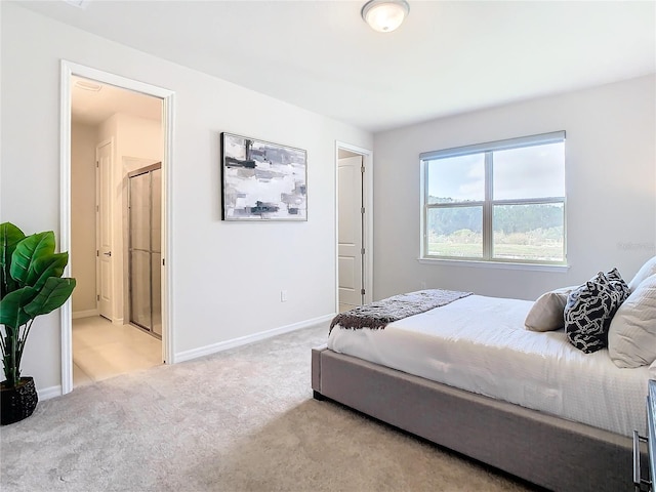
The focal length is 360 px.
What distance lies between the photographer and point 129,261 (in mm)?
4570

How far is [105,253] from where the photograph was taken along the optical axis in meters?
4.88

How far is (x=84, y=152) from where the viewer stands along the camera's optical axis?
4965 millimetres

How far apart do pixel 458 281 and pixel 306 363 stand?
2.35 m

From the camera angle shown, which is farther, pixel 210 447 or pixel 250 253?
pixel 250 253

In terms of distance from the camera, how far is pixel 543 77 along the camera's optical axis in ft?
11.0

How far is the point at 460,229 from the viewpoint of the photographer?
4598mm

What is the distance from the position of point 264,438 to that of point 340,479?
527 millimetres

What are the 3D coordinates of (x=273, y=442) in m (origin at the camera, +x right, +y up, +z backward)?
(-0.30, -1.07, -1.98)

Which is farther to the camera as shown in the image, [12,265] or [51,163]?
[51,163]

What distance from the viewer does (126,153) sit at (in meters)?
4.52

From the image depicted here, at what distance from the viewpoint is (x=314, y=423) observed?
7.11ft

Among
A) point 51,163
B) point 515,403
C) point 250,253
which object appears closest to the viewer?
point 515,403

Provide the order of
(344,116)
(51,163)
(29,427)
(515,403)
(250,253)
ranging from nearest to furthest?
(515,403) → (29,427) → (51,163) → (250,253) → (344,116)

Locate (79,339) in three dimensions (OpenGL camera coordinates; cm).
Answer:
(-266, -101, -389)

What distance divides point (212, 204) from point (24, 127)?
143 cm

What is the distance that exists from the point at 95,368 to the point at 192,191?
5.60ft

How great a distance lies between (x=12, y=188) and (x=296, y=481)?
2.49 m

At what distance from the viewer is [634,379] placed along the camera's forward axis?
55.7 inches

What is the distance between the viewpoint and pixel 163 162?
10.3 ft

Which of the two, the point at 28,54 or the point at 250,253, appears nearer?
the point at 28,54

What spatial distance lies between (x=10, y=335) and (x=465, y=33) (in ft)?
11.8

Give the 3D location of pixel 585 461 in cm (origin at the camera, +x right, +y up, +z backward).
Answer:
(103, -86, -145)
